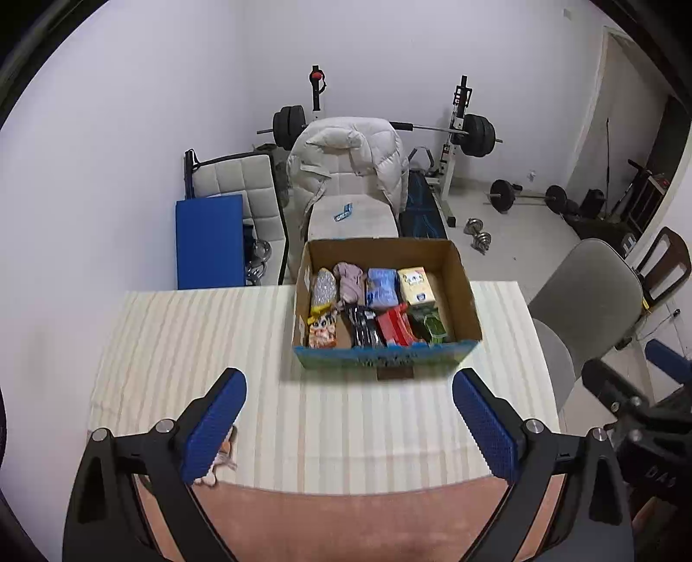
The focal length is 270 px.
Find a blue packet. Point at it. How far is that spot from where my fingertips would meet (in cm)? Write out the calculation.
Where the fingertips would meet: pixel (347, 362), depth ≈ 13.1 cm
Blue packet: pixel (382, 293), depth ≈ 56.7 cm
Forward = object depth − fingertip depth = 56.7 − 13.1 = 43.6 cm
Right of the fingertips ≈ 7.4 cm
Down from the fingertips ≈ -3.4 cm
Distance = √(forward² + right² + down²) = √(43.6² + 7.4² + (-3.4)²) = 44.4 cm
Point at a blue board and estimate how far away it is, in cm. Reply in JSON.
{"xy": [208, 240], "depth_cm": 93.5}
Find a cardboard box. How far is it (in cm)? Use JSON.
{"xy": [465, 298], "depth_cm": 49.8}
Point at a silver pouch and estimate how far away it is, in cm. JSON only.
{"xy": [323, 289], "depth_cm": 57.8}
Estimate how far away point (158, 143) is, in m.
0.666
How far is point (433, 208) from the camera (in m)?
1.667
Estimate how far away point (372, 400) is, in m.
0.476
